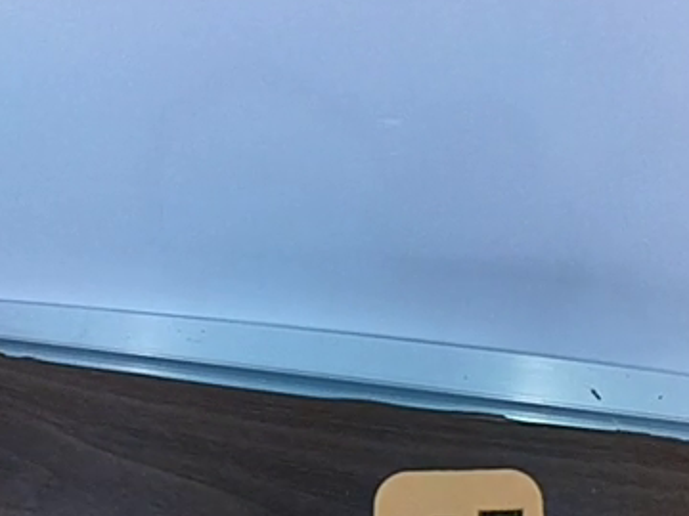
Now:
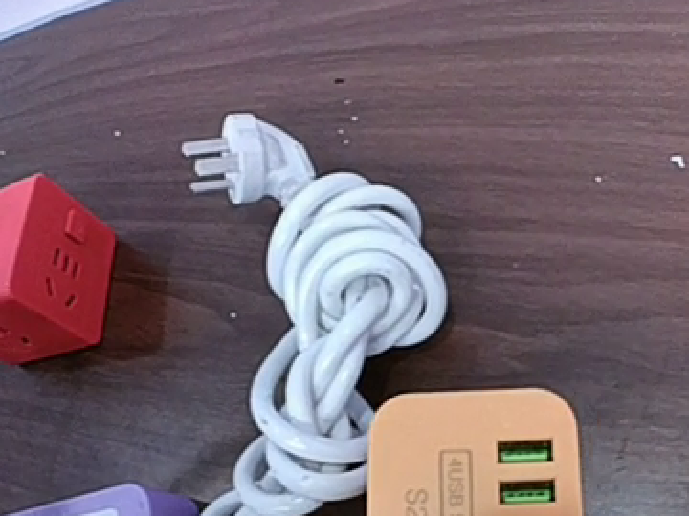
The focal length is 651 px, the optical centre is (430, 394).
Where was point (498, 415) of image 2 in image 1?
moved
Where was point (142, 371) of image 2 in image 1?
out of view
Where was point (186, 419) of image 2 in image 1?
out of view
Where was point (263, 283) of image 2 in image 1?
out of view
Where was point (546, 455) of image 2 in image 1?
moved
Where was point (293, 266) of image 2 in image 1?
out of view
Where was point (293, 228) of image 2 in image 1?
out of view
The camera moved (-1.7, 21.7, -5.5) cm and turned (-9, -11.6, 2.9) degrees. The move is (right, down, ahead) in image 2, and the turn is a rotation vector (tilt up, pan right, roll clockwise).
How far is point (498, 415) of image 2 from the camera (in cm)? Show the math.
In image 1: it moved, so can't triangulate
Depth by eye ~ 14.8 cm
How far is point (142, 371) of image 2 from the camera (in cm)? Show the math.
In image 1: out of view, so can't triangulate
Depth by eye ~ 25.2 cm
